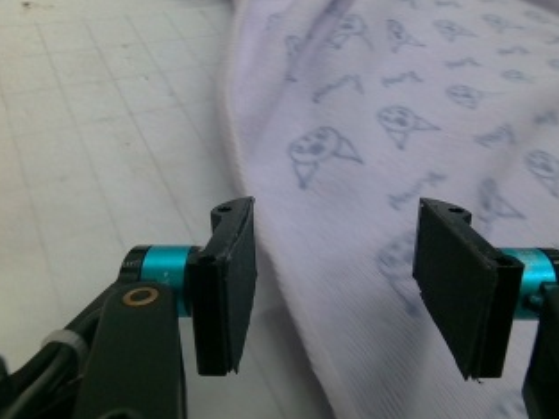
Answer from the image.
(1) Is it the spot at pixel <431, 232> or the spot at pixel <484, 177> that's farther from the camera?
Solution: The spot at pixel <484, 177>.
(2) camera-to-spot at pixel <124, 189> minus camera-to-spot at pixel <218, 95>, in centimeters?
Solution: -3.3 centimetres.
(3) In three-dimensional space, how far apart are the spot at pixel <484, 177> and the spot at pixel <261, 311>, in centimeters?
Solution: 12.1 centimetres.
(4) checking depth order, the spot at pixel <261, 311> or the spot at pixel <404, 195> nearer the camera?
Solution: The spot at pixel <261, 311>.
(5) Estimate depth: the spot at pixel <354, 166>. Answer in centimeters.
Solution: 15.0 centimetres.
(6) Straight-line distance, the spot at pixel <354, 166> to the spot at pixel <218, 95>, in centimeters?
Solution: 6.4 centimetres.
